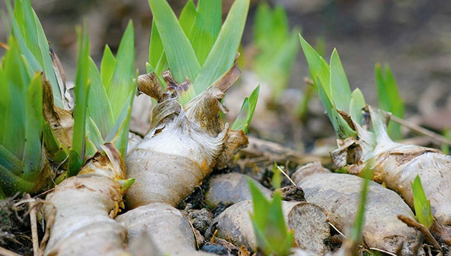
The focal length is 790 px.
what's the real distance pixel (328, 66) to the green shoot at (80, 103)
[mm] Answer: About 137 millimetres
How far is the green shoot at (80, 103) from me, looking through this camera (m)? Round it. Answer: About 0.33 metres
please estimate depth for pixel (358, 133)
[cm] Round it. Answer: About 40 centimetres
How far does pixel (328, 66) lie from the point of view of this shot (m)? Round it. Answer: About 0.40 metres
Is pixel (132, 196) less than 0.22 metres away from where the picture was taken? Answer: No
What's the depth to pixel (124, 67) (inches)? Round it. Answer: About 15 inches
